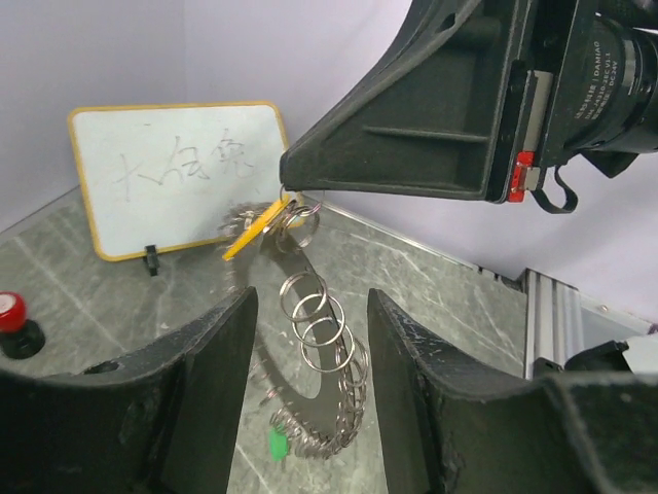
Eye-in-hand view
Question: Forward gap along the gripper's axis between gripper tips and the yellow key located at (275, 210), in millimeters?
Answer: Estimated 33 millimeters.

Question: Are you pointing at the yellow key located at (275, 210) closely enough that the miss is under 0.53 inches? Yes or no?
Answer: no

